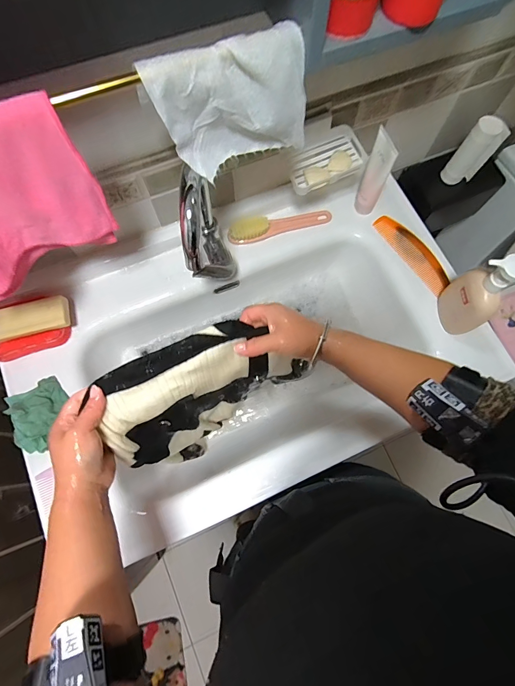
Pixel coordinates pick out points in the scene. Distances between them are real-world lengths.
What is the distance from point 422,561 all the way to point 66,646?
0.315 metres

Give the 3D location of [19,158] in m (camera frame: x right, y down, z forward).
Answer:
(-0.219, -0.170, 0.331)

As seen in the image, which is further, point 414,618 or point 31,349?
point 31,349

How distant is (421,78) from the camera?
58.4 cm

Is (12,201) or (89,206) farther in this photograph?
(89,206)

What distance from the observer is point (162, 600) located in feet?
3.771

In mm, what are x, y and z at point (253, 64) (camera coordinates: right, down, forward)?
(-3, -264, 338)

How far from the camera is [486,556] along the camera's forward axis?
307 millimetres

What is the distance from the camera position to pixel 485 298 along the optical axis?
505 millimetres

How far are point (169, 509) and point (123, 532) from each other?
2.88 inches

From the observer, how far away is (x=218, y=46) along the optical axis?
32.7cm

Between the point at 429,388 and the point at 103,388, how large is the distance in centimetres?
34.3

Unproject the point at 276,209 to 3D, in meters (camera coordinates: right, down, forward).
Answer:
(0.038, -0.262, 0.691)

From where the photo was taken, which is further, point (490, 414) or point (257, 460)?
point (257, 460)

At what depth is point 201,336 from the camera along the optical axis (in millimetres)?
421

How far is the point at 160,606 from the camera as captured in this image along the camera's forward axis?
1.144 metres

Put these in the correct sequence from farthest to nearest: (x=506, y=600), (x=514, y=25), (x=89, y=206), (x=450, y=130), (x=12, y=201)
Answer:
(x=450, y=130), (x=514, y=25), (x=89, y=206), (x=12, y=201), (x=506, y=600)

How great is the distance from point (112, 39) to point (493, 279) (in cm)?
59.9

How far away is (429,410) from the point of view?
30.7 centimetres

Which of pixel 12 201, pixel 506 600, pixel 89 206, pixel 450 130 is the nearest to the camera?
pixel 506 600

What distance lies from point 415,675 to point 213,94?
576mm

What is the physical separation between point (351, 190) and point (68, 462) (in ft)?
2.208

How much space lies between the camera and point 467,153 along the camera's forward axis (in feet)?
2.319
